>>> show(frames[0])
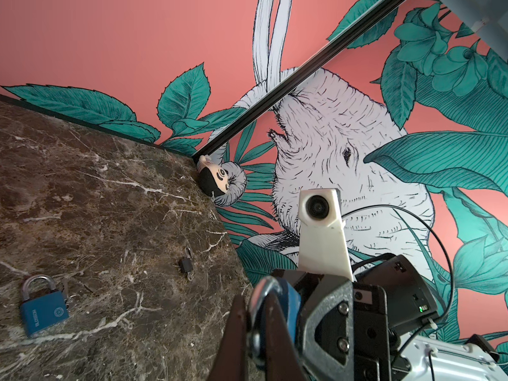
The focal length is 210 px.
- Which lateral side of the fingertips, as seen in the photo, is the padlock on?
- left
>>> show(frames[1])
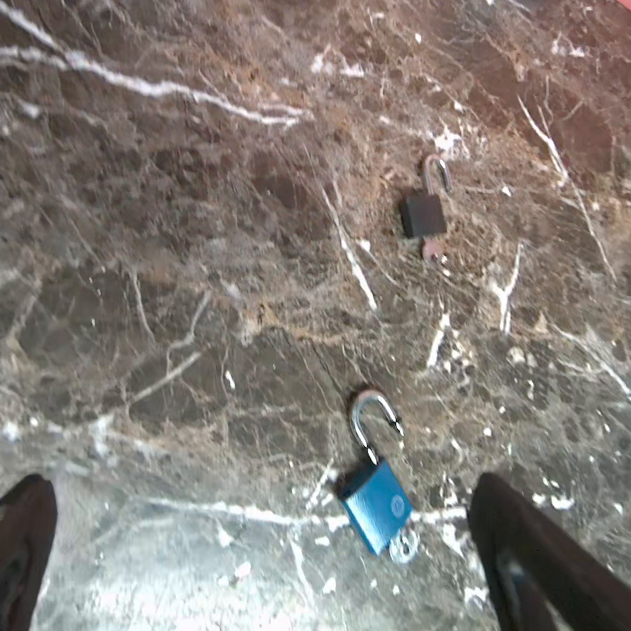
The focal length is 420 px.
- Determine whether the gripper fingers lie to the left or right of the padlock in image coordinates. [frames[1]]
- left
